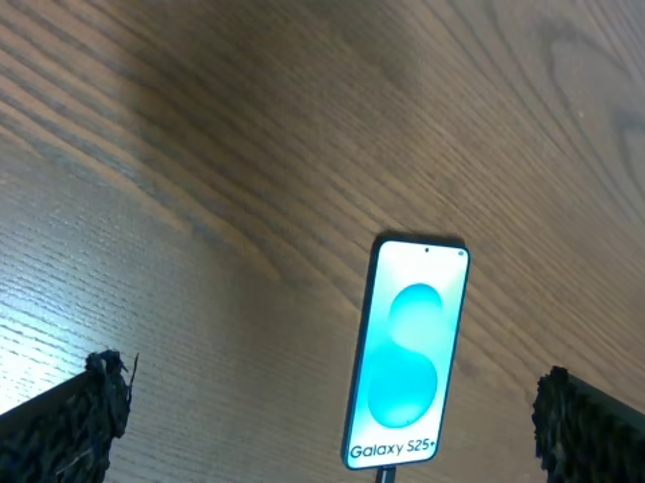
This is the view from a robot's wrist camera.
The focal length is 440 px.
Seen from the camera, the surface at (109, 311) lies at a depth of 22.5 cm.
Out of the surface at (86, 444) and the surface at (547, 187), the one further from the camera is the surface at (547, 187).
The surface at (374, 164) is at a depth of 27.5 cm.
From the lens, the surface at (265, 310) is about 25.8 cm away.
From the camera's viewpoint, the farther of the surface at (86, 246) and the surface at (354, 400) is the surface at (354, 400).
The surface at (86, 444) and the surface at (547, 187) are 34.8 cm apart.
